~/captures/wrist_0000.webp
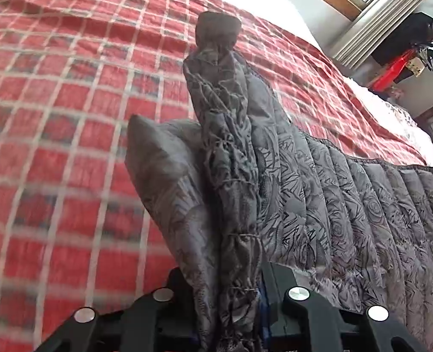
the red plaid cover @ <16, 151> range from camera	22.6 cm
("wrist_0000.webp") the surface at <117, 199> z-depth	26.0 cm
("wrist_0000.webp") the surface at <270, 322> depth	6.9 cm
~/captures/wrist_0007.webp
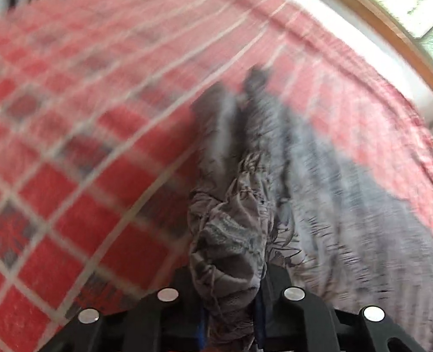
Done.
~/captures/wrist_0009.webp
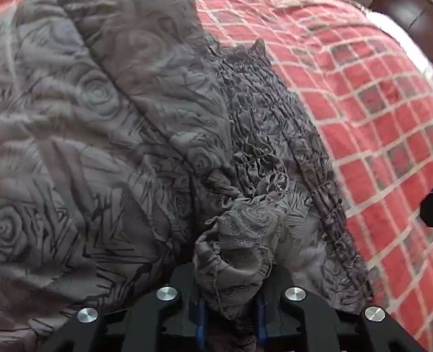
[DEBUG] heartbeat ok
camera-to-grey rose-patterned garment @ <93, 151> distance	9.1 cm
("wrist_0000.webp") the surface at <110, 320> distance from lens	7.0 cm
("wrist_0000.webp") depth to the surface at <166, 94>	35.6 cm
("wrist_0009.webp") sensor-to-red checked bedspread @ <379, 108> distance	33.1 cm
